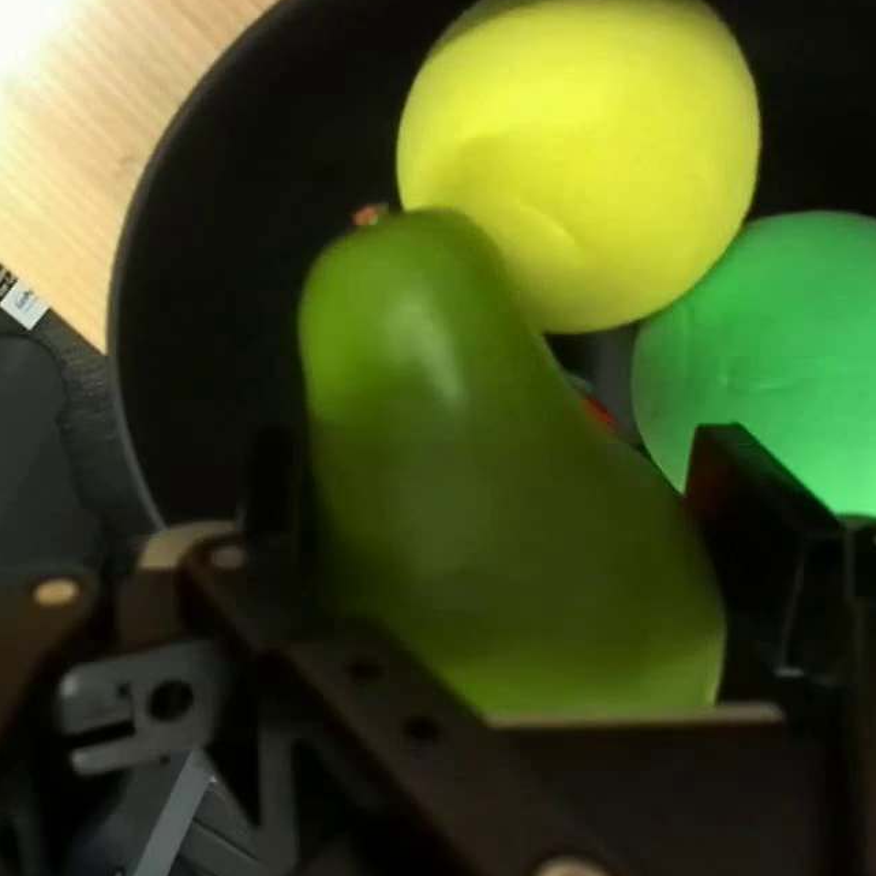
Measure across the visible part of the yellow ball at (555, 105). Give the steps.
Real size ≈ 5.7 cm
Edges: (457, 19), (722, 253)
Size in pixels = √((722 - 457)² + (253 - 19)²) = 354 px
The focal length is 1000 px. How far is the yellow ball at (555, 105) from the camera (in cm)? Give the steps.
Distance from the camera = focal length × real size / size in pixels = 1000 × 5.7 / 354 = 16.1 cm
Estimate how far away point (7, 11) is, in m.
0.211
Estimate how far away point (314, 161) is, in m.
0.193
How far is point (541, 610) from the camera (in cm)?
13.8
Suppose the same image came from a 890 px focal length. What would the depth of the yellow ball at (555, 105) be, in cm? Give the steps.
Distance from the camera = focal length × real size / size in pixels = 890 × 5.7 / 354 = 14.3 cm
